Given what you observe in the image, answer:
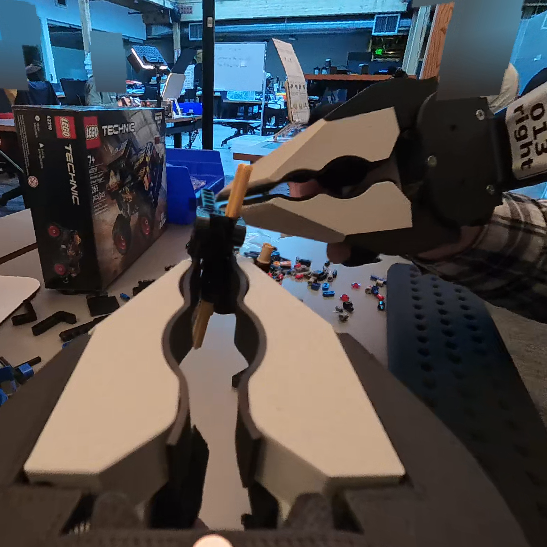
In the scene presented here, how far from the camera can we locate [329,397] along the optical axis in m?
0.08

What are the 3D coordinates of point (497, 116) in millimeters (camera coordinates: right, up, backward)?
(119, 85, -236)

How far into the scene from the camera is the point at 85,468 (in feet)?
0.19

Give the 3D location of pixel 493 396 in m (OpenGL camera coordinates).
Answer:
(0.159, -0.093, -0.304)

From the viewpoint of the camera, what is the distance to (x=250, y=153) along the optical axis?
1.83 m

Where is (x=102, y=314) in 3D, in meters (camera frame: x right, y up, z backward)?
(-0.186, -0.044, -0.381)

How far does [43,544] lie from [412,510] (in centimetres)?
5.4

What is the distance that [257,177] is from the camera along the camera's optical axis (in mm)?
183

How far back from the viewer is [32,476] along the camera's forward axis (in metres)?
0.06

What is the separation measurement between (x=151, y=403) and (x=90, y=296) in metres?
0.38

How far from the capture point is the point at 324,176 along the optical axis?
0.714 ft

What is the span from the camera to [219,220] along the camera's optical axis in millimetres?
117

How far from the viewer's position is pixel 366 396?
0.262 feet

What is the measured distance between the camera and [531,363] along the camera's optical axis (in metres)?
1.66
